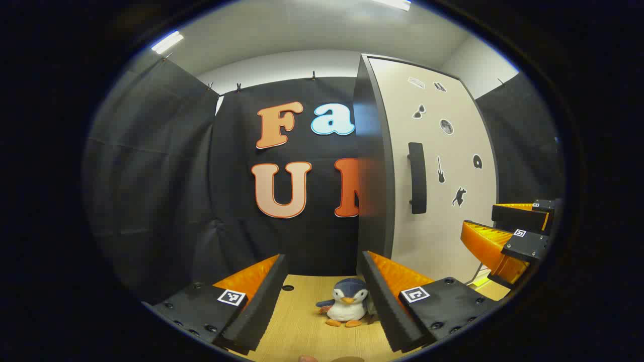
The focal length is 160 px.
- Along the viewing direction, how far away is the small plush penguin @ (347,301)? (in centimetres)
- 32.2 centimetres
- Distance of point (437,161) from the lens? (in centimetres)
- 26.4 centimetres
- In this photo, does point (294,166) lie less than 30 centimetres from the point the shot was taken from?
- nope
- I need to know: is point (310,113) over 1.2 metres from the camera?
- nope
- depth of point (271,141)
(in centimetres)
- 79.5 centimetres
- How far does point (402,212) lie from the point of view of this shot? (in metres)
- 0.274 metres
